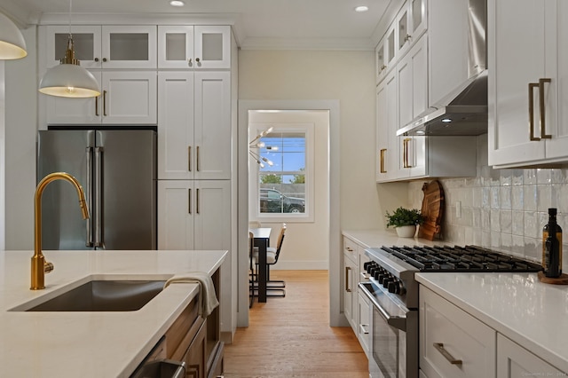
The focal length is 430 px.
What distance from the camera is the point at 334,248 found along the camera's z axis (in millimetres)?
4195

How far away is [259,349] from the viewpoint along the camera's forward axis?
3580 millimetres

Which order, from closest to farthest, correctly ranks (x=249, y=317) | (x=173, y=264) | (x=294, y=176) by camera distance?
(x=173, y=264), (x=249, y=317), (x=294, y=176)

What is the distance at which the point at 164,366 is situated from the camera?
117 cm

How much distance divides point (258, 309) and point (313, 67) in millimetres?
2645

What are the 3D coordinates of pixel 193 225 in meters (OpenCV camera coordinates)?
(-0.77, 0.31, 3.66)

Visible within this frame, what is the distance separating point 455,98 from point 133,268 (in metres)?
1.74

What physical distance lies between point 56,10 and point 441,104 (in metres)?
3.18

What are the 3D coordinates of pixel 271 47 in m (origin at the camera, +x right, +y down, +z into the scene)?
(-0.13, -1.38, 4.21)

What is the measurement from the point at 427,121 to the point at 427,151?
0.66 meters

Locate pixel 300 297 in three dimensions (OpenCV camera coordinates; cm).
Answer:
(20, 134, 530)

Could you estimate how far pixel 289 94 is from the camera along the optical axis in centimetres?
422

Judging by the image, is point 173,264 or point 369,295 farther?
point 369,295

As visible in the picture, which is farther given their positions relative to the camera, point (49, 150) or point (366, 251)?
point (49, 150)

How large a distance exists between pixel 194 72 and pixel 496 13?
2515 mm

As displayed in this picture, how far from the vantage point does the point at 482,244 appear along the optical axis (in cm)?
272

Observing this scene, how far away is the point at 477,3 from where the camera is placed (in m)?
2.26

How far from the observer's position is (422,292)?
189cm

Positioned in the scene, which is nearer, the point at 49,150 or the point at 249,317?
the point at 49,150

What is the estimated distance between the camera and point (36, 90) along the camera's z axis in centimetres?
364

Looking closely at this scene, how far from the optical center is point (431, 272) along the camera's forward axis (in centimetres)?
194

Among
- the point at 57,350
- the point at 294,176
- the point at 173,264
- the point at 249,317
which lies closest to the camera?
the point at 57,350

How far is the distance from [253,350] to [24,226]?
7.22ft
